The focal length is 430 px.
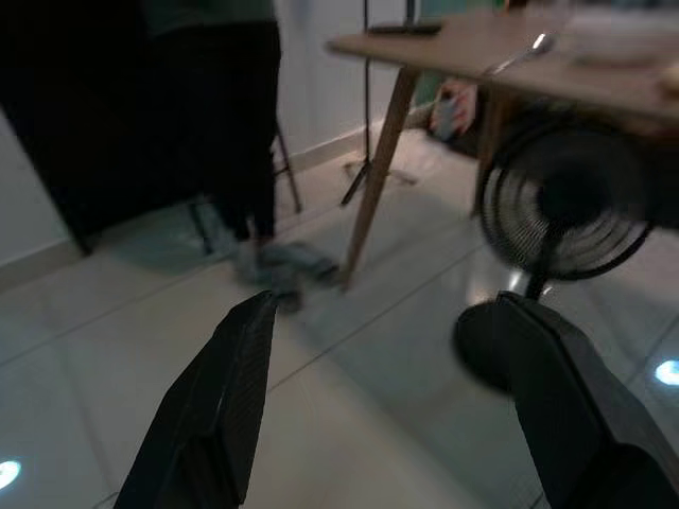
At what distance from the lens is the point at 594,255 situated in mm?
832

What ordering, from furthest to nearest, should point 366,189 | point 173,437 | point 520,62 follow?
point 366,189 → point 520,62 → point 173,437

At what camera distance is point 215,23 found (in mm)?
939

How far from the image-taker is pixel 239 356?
7.9 cm

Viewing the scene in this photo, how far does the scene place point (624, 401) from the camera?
0.074m

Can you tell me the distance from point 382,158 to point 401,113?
0.110 m

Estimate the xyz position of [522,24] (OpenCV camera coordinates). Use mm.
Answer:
(408, -503, 955)

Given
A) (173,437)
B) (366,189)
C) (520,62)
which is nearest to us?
(173,437)

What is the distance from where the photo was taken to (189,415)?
0.226 feet

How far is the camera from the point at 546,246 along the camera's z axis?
86.9cm

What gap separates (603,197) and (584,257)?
120 mm

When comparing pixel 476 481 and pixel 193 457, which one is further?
pixel 476 481

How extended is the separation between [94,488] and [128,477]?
3.344ft

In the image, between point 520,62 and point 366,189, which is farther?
point 366,189

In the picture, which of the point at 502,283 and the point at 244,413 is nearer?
the point at 244,413

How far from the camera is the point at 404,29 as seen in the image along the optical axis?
0.904 metres

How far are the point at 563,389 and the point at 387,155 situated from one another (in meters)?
0.945

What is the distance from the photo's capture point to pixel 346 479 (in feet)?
2.752

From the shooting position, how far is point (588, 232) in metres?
0.835

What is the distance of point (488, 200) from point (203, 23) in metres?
0.721

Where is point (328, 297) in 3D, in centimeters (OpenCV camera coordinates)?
(-3.2, 13.7, 123.8)

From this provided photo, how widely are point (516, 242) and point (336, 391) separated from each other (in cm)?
51.7

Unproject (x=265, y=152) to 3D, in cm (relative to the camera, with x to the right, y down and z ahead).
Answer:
(-20.6, -27.2, 119.7)
